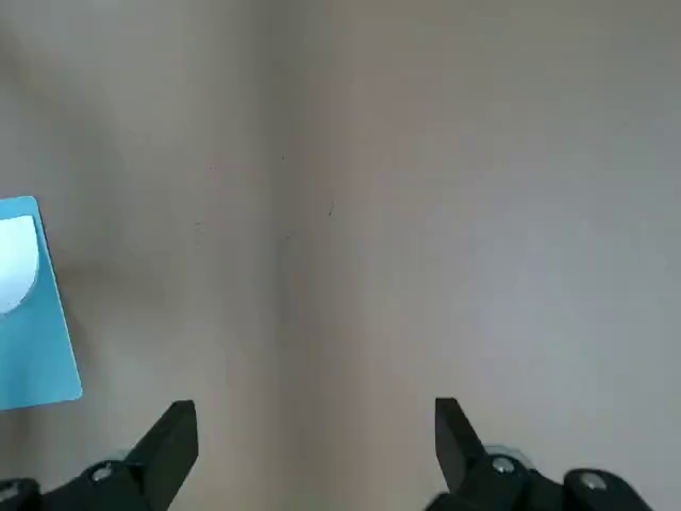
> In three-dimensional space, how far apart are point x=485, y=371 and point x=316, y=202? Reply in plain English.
The vector from point x=485, y=371 to point x=316, y=202 has a length of 35.9 cm.
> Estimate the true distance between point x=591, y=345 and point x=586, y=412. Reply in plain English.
From point x=591, y=345 to point x=586, y=412 it is 10.8 cm.
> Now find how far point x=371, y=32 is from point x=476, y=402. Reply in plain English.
Taking depth into account, point x=476, y=402 and point x=371, y=32 are 56.0 cm apart.
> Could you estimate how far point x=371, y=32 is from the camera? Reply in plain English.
Measured from the camera, point x=371, y=32 is 55.7 cm away.
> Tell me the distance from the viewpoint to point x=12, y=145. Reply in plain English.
Point x=12, y=145 is at a depth of 57.2 cm.
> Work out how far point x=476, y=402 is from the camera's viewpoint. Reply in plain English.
The camera sees point x=476, y=402 at a depth of 63.1 cm.
